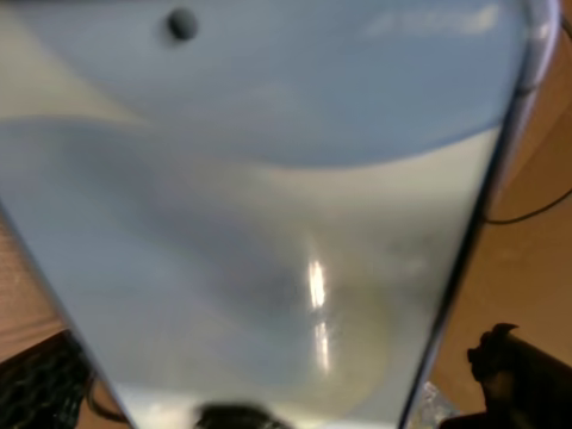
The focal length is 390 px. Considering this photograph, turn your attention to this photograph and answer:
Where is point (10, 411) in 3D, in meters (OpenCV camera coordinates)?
(-0.046, 0.033, 0.062)

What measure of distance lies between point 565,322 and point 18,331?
2.756 ft

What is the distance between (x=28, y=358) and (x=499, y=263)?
0.874m

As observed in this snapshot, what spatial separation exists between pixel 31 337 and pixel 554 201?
83.9cm

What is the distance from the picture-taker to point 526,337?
758 mm

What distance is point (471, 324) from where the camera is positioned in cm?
82.9

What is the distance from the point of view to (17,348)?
0.752 feet

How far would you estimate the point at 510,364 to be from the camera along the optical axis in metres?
0.085

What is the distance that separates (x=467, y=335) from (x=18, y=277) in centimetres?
85.3

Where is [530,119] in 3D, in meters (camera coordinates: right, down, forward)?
(0.393, -0.152, 0.633)

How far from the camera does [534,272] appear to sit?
0.756m

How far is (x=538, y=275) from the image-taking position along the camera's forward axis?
0.751 meters

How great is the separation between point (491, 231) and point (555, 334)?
21.7cm

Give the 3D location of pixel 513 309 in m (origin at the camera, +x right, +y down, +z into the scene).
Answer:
(0.447, 0.187, 0.776)

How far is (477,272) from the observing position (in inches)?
32.55

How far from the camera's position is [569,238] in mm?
721

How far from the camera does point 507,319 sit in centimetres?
78.4
